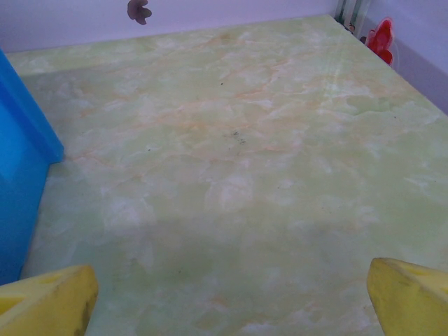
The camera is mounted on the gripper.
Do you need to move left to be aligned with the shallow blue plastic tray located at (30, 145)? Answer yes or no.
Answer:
Yes
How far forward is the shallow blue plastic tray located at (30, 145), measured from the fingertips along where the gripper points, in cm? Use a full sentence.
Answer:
The approach-axis offset between the TCP and the shallow blue plastic tray located at (30, 145) is 11.1 centimetres.
